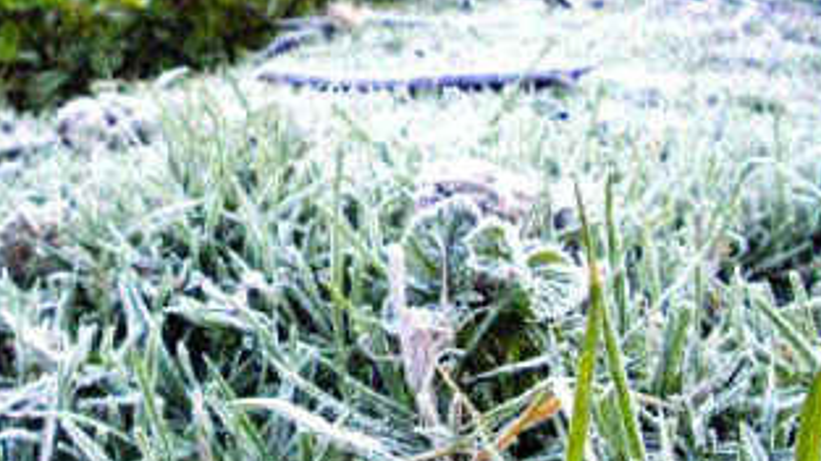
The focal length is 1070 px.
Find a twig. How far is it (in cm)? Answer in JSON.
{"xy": [428, 82], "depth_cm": 59.6}
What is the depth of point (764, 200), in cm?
39.8
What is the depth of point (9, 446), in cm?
30.3
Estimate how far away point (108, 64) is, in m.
0.801
